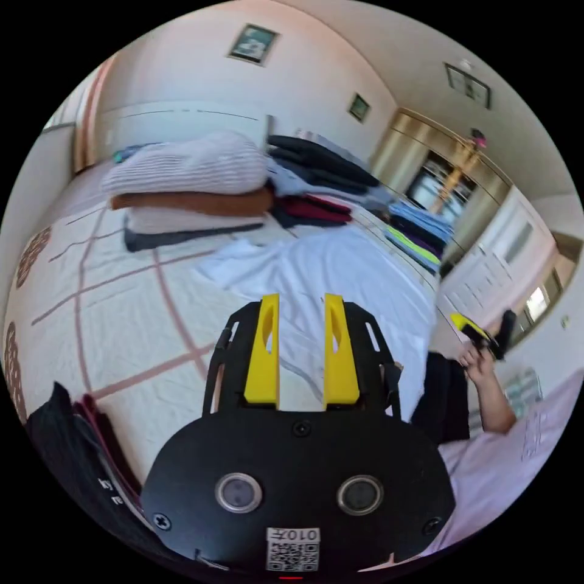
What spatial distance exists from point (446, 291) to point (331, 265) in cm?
257.3

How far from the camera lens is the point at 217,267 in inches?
13.98

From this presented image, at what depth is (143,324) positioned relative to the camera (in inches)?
8.82

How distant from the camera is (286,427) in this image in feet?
0.153

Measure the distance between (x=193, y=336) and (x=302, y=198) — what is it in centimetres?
51.8

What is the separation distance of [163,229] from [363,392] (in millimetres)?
450

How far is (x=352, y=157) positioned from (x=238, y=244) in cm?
349.6

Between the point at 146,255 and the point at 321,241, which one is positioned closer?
the point at 146,255

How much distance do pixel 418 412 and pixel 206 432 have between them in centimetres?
57.6

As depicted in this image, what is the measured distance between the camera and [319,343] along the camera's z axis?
31.6 centimetres

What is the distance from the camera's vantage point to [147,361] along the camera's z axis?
19.4 centimetres

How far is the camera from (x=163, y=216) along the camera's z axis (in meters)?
0.279

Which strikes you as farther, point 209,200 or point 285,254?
point 285,254

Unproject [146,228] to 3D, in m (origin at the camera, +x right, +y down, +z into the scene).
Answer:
(-0.321, -0.151, 0.272)

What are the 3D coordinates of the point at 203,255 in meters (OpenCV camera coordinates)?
(-0.212, -0.098, 0.363)

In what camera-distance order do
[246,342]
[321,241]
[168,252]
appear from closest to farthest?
[246,342], [168,252], [321,241]

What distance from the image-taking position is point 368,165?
3.015 metres

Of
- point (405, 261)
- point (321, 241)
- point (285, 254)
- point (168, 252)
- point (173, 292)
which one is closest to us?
point (173, 292)

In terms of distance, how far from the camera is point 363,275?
0.533 meters

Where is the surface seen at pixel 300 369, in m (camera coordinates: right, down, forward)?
(0.012, 0.121, 0.273)

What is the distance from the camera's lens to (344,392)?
0.062m

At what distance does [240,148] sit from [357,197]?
0.480 m

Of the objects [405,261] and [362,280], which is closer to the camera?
[362,280]
